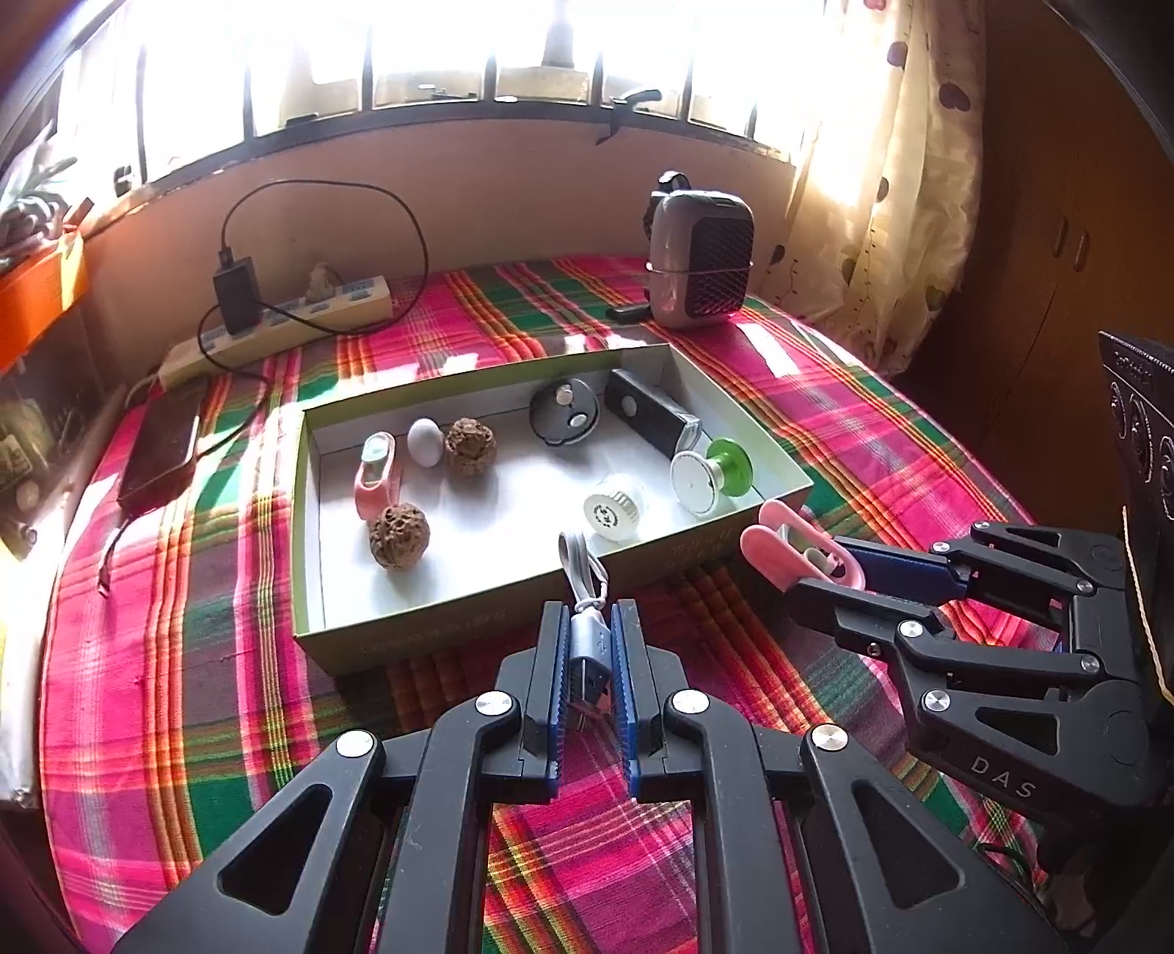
**Should a centred tool travel towards or away from the right side of the frame to grab the pink clip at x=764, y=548?**
towards

**If the hand sits mid-frame, which side of it, left or right, has less room to spare because of the pink clip?**
right

